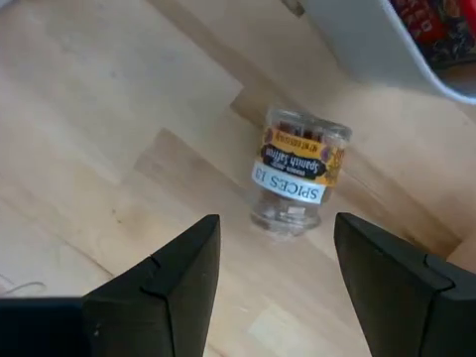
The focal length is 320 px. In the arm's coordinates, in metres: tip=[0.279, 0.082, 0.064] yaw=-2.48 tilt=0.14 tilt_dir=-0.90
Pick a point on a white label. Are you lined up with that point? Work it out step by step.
White label: at (305, 191)
Where the gripper would land: (277, 200)
Error right in the picture ≈ 0.011 m
Error up in the picture ≈ 0.005 m
Picture right, in the arm's axes = (cos(yaw), sin(yaw)) = (cos(-2.48), sin(-2.48)) = (-0.789, -0.614)
Picture up, in the arm's axes = (-sin(yaw), cos(yaw)) = (0.614, -0.789)
Move = error right · picture right + error up · picture up = 0.011 · (-0.789, -0.614) + 0.005 · (0.614, -0.789) = (-0.006, -0.011) m
Goal = tip + move = (0.279, 0.082) + (-0.006, -0.011) = (0.273, 0.071) m
Distance to move = √((-0.006)² + (-0.011)²) = 0.013 m
Lined up (within 0.02 m)? 0.013 < 0.02, so yes
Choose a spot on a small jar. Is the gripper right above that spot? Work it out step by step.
Small jar: at (305, 140)
Where the gripper would land: (277, 200)
Error right in the picture ≈ 0.011 m
Error up in the picture ≈ 0.027 m
Picture right, in the arm's axes = (cos(yaw), sin(yaw)) = (cos(-2.48), sin(-2.48)) = (-0.789, -0.614)
Picture up, in the arm's axes = (-sin(yaw), cos(yaw)) = (0.614, -0.789)
Move = error right · picture right + error up · picture up = 0.011 · (-0.789, -0.614) + 0.027 · (0.614, -0.789) = (0.008, -0.028) m
Goal = tip + move = (0.279, 0.082) + (0.008, -0.028) = (0.287, 0.054) m
Distance to move = √(0.008² + (-0.028)²) = 0.029 m
Lined up (within 0.02 m)? 0.029 ≥ 0.02, so no
